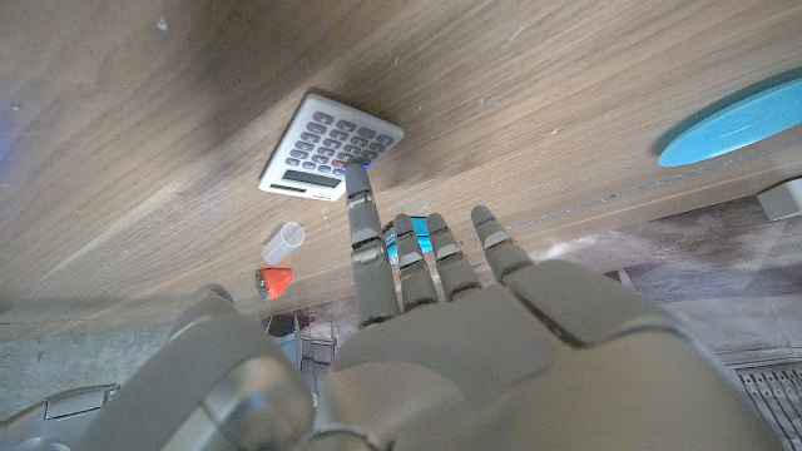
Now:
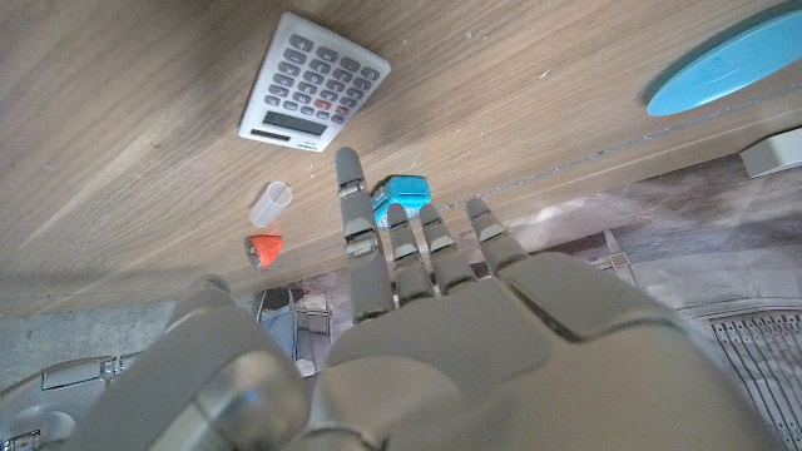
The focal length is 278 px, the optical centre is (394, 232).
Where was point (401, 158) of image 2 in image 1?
[412, 202]
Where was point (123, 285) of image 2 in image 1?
[134, 310]
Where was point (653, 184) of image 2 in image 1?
[668, 224]
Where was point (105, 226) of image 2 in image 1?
[124, 260]
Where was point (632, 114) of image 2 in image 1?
[643, 163]
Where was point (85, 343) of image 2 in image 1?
[92, 367]
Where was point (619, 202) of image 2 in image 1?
[633, 241]
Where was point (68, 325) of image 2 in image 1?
[77, 347]
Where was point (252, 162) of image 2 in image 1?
[269, 206]
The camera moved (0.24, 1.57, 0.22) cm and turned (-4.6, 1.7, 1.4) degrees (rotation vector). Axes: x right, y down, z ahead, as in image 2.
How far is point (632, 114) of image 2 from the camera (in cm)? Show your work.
Match in image 1: (643, 163)
Lens distortion: small, but non-square pixels can throw off triangulation
Depth ~ 26.6 cm
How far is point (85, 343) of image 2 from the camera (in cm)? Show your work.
Match in image 1: (92, 367)
Lens distortion: small, but non-square pixels can throw off triangulation
Depth ~ 71.0 cm
